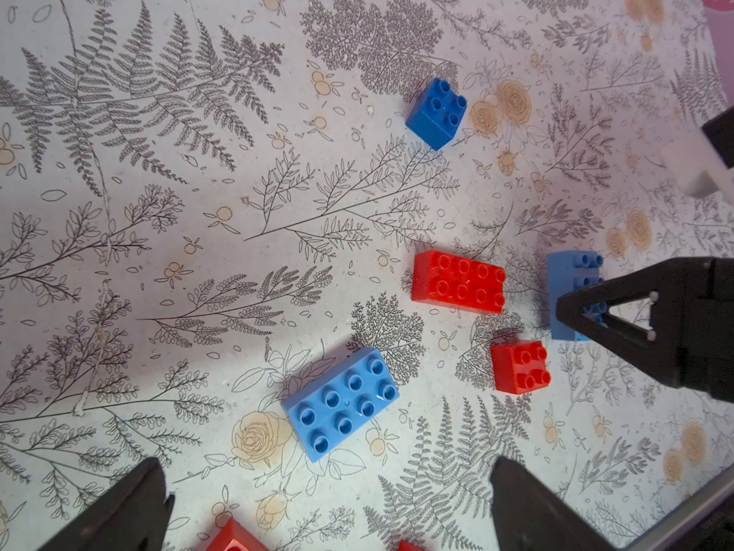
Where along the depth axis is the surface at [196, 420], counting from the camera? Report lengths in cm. The surface at [196, 420] has a depth from the camera of 17.6 cm.
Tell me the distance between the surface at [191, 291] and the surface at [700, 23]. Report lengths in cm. The 3D distance between the surface at [191, 291] and the surface at [700, 23] comes to 66.6 cm.
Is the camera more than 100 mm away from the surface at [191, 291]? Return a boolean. True
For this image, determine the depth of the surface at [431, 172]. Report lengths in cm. The z-distance from the camera to the surface at [431, 172] is 26.6 cm.
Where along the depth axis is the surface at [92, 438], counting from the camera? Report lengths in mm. The surface at [92, 438] has a depth from the camera of 154 mm.
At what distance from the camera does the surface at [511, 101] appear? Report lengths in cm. In this image, the depth of the surface at [511, 101] is roughly 31.1 cm.
